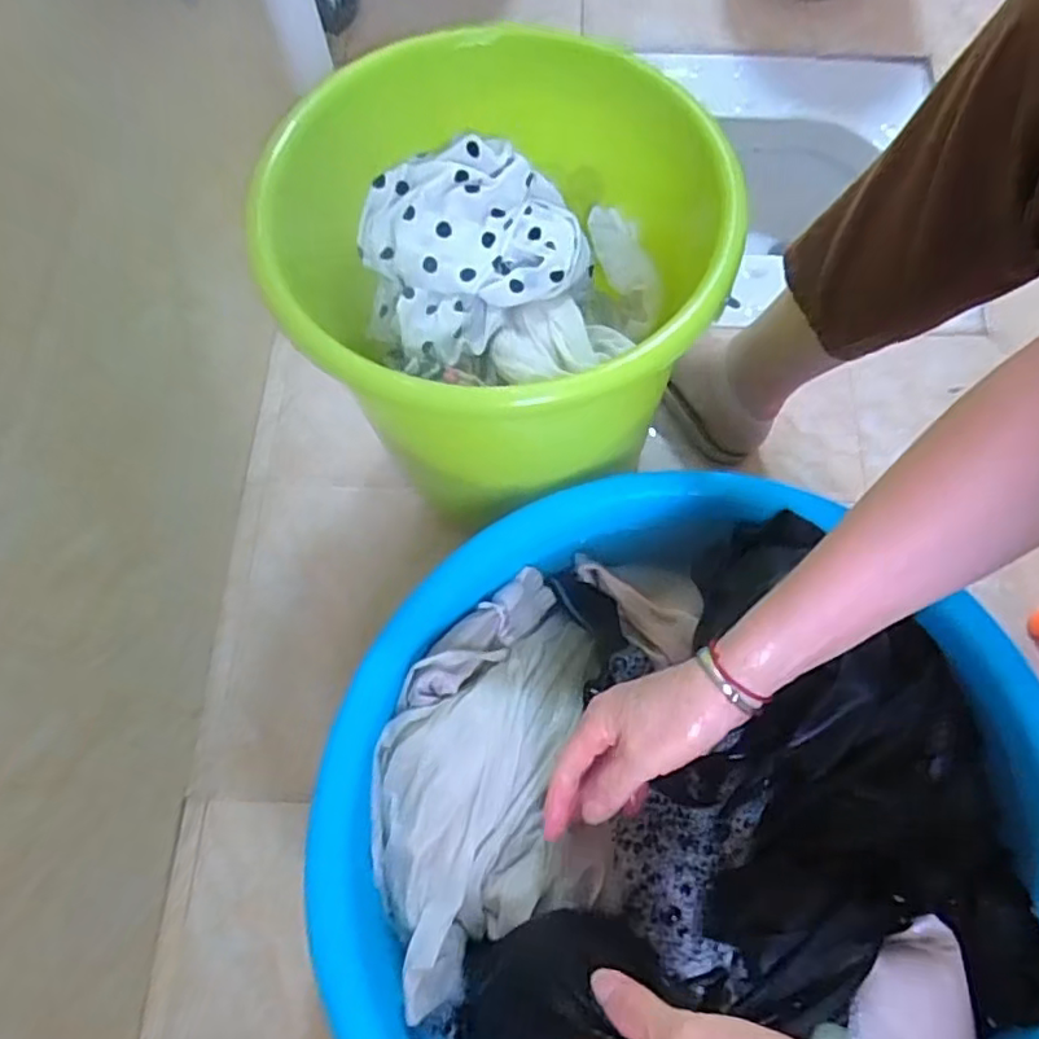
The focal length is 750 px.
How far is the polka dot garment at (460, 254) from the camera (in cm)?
60.0
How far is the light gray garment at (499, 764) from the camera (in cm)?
50.6
